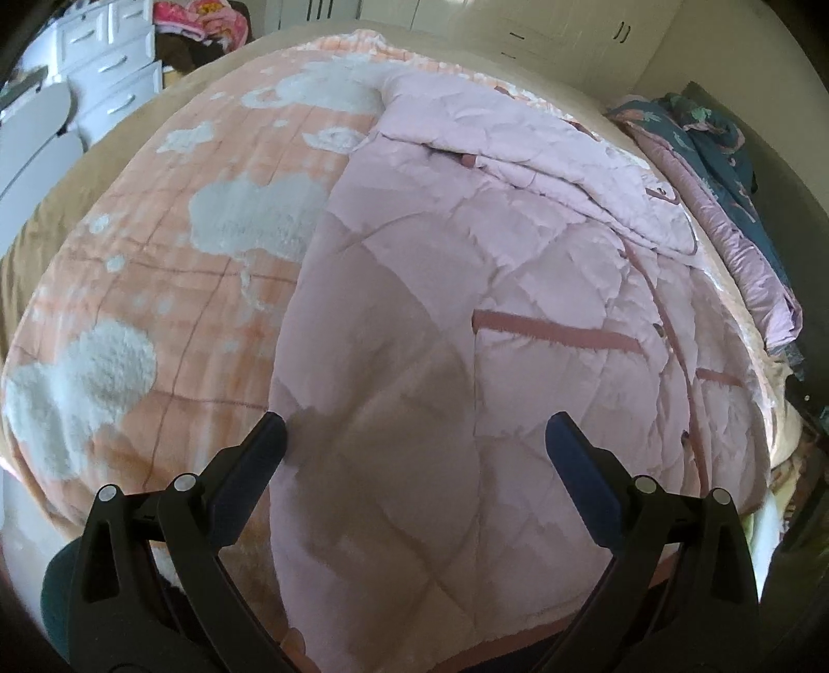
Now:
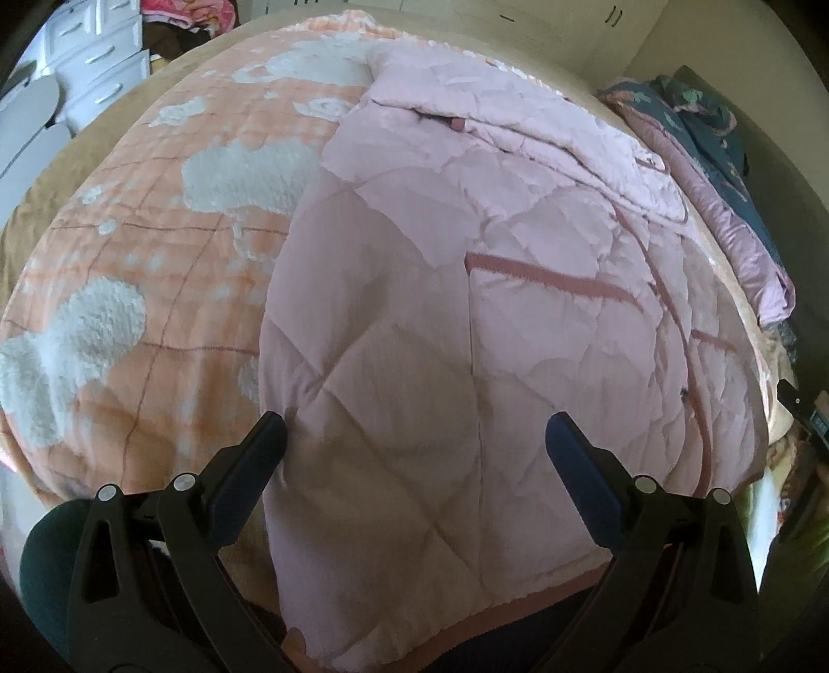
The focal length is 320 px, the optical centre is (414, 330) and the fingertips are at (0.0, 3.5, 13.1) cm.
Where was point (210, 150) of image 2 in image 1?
[217, 184]
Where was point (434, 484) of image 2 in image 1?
[435, 541]
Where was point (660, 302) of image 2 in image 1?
[666, 344]
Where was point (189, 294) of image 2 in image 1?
[199, 344]
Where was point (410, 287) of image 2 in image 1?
[416, 352]
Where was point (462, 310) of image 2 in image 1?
[468, 372]
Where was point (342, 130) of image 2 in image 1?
[351, 169]
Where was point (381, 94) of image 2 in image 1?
[390, 129]
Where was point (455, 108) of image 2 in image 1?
[465, 144]
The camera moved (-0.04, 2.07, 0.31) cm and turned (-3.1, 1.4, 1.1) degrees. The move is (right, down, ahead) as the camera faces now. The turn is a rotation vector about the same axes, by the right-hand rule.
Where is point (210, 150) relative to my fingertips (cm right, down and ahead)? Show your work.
In image 1: (217, 184)
Lens distortion: too large to triangulate
Depth: about 19.1 cm
Right of the camera: about -16.7 cm
Down from the camera: about -14.7 cm
From the fingertips = (right, down, depth) - fingertips = (-16.7, -14.7, 19.1) - (0.0, 3.5, 13.1) = (-16.7, -18.2, 6.0) cm
Between the fingers? no
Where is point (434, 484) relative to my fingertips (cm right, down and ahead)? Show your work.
In image 1: (435, 541)
Lens distortion: too large to triangulate
Depth: about 10.5 cm
Right of the camera: about 0.7 cm
Down from the camera: about 5.5 cm
From the fingertips = (right, down, depth) - fingertips = (0.7, 5.5, 10.5) - (0.0, 3.5, 13.1) = (0.7, 2.0, -2.6) cm
Between the fingers? maybe
